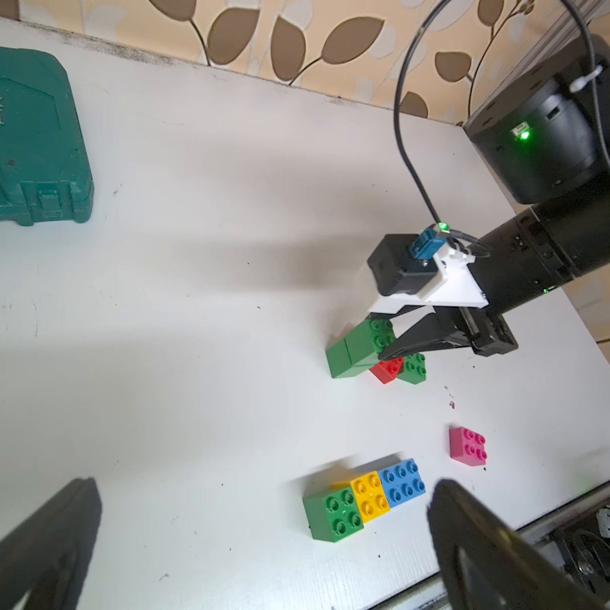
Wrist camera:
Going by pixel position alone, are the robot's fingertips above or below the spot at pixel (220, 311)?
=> In the photo, the robot's fingertips are below the spot at pixel (220, 311).
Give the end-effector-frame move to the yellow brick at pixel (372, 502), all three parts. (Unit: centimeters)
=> Shift 9.4 centimetres right, 18.8 centimetres down and 12.8 centimetres forward.
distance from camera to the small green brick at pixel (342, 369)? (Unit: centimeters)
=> Roughly 36.6 centimetres.
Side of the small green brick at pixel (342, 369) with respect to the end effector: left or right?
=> Right!
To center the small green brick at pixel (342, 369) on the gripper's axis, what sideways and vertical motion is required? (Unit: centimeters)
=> Aligning the claw with the small green brick at pixel (342, 369) in the gripper's own frame takes 8.4 centimetres right and 13.6 centimetres down.
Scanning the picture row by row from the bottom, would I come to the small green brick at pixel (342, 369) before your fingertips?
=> No.
